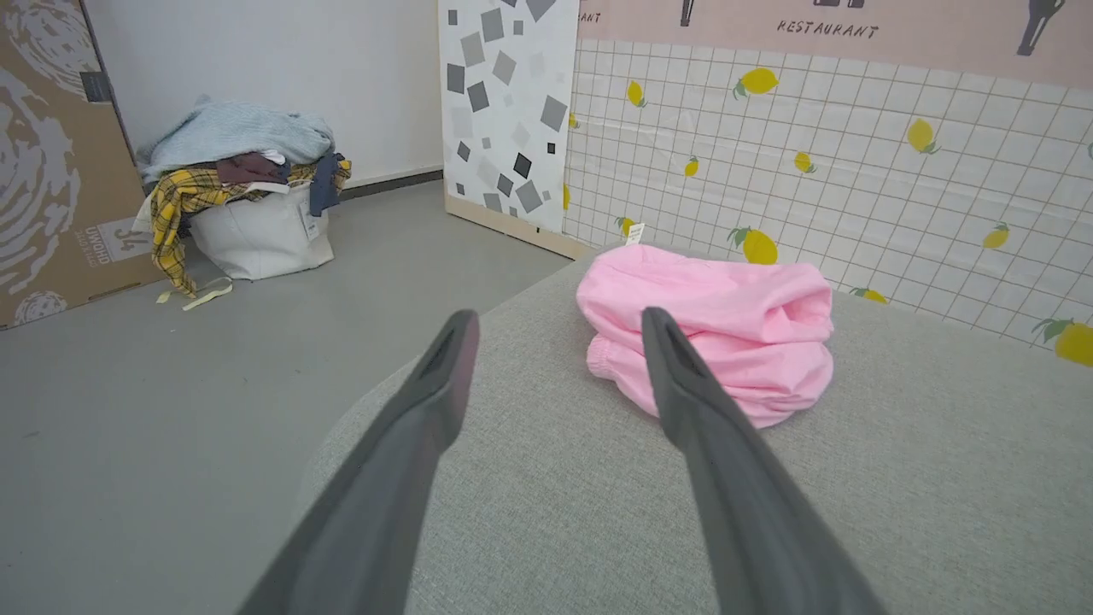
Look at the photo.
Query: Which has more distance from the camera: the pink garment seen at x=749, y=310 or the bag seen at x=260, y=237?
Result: The bag is the more distant one.
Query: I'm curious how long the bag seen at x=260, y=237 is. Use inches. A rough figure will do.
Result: I'd put the bag seen at x=260, y=237 at 14 inches.
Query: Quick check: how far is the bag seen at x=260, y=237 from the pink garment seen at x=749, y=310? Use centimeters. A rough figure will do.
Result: Close to 126 centimeters.
